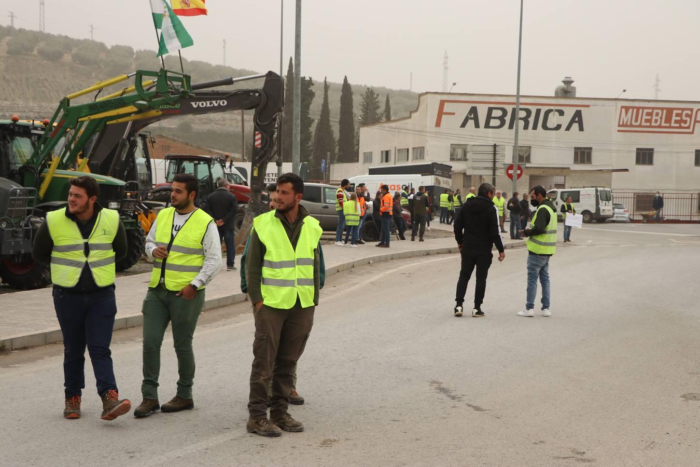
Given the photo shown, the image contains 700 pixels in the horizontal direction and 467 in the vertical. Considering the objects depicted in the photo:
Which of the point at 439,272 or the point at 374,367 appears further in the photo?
the point at 439,272

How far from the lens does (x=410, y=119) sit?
62.4 metres

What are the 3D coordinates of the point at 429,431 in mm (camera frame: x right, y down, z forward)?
(579, 1448, 5449)

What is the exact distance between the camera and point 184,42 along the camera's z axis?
688 inches

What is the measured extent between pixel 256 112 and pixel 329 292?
6184mm

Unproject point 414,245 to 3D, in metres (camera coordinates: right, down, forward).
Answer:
(2.08, 0.39, 24.03)

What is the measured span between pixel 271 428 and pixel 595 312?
7.72 metres

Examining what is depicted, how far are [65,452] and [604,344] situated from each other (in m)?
6.38

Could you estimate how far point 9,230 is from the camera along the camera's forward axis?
12.2 metres

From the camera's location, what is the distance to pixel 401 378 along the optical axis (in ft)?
23.4

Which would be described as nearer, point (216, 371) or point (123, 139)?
point (216, 371)

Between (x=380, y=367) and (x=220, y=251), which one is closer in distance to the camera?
(x=220, y=251)

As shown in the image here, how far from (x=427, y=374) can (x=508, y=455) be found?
7.92ft

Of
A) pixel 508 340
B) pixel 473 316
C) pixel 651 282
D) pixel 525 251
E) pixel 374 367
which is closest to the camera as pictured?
pixel 374 367

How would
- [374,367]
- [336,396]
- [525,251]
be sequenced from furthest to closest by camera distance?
[525,251], [374,367], [336,396]

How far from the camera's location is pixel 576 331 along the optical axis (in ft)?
32.3

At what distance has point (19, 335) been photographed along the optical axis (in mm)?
8555

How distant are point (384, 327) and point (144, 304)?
15.1ft

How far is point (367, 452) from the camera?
16.3ft

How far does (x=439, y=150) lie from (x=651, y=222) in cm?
1714

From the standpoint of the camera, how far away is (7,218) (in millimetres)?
12258

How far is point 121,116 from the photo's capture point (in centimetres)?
1706

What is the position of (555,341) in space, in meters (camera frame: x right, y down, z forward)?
(2.52, 1.33, 9.15)
